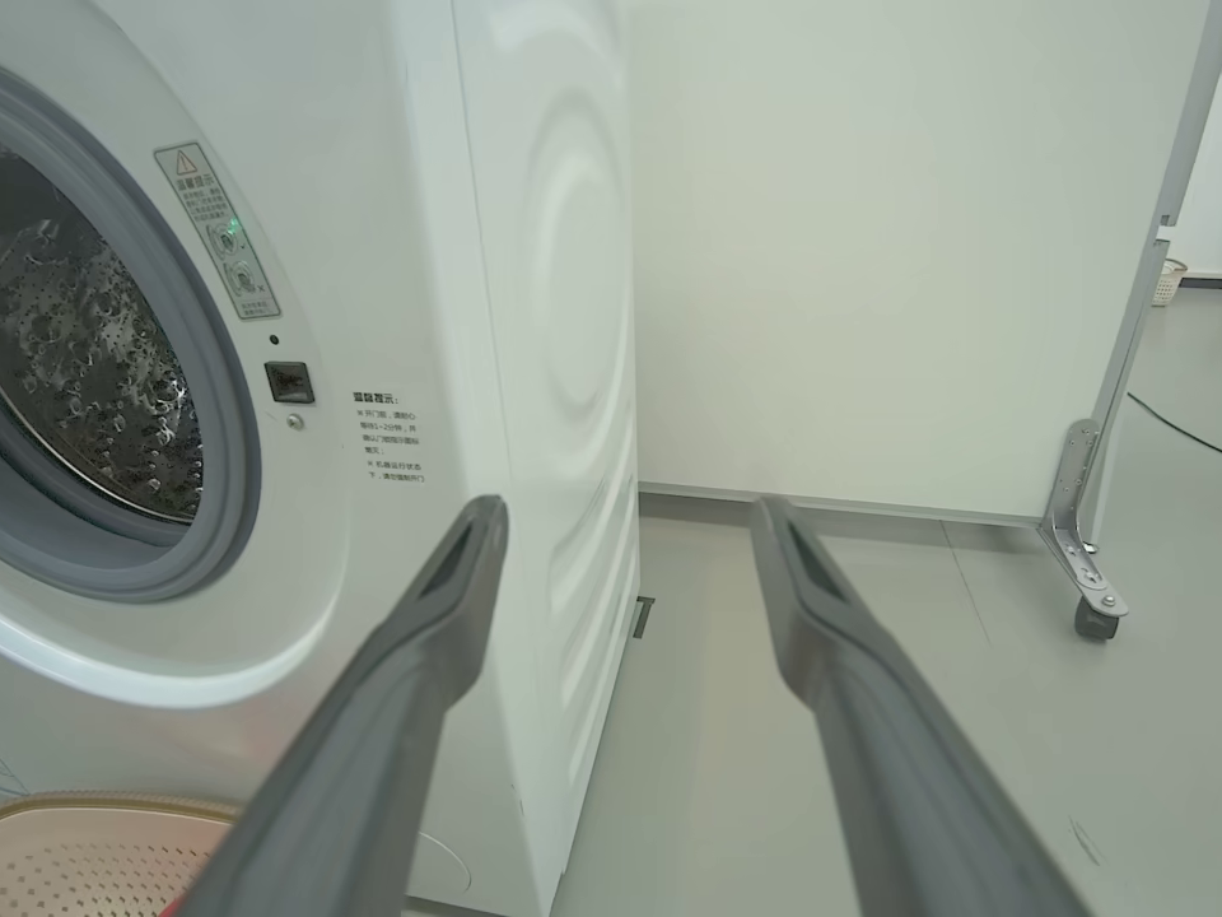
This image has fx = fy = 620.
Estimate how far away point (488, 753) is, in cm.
39.7
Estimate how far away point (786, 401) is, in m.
0.889
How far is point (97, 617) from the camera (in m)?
0.445
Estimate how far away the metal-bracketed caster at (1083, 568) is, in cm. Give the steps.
Actual span ≈ 26.1 cm
Edge pixels: (1065, 441), (1093, 638)
Span in the image = √((1093 − 1065)² + (638 − 441)²) = 199 px
Depth = focal length × actual span / span in the image = 620 × 26.1 / 199 = 81.3 cm
